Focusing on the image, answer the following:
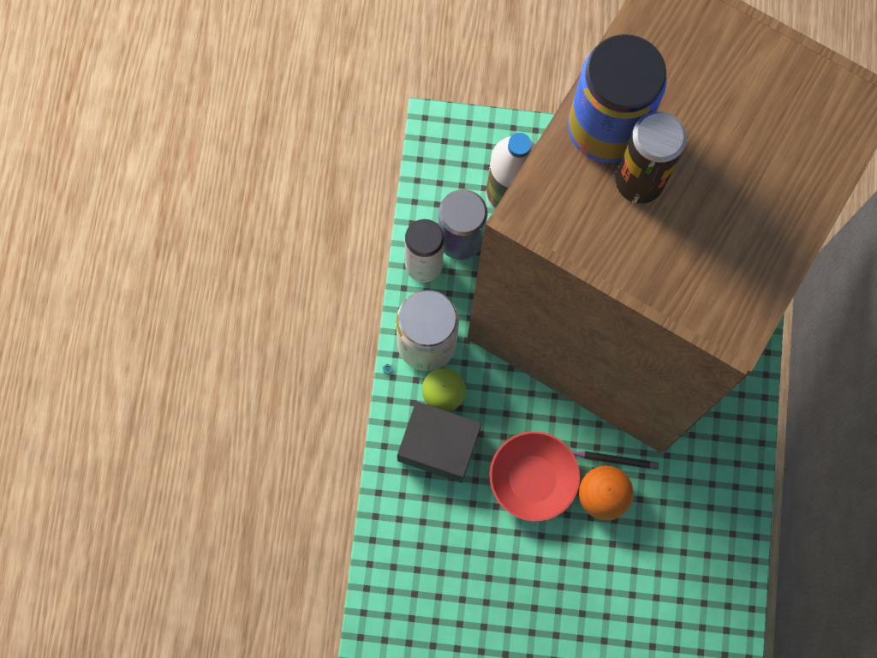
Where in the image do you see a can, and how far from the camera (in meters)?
(650, 157), 1.411 meters

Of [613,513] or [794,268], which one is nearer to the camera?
[794,268]

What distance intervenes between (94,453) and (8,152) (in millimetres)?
624

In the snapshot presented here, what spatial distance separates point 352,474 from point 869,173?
1.170 meters

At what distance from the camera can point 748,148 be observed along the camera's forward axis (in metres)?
1.555

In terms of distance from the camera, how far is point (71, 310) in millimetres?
2753

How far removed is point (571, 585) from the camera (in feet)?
6.425

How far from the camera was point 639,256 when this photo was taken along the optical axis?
1.524 metres

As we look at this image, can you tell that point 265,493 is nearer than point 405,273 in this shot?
No

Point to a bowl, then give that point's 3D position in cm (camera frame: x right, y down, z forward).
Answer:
[534,475], at (13.2, 20.2, 198.9)

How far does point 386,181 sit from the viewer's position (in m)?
2.827

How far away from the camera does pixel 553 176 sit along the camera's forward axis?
5.065ft

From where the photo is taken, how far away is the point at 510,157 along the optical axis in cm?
191.7

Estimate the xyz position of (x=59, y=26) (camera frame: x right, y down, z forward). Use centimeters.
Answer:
(-75.6, -60.4, 289.2)

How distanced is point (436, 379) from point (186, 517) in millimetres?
879

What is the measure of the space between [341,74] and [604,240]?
1458 mm

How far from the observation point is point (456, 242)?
198.5 cm

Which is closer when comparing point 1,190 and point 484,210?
point 484,210

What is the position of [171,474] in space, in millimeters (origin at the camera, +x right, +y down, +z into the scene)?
(-494, 269, 2682)
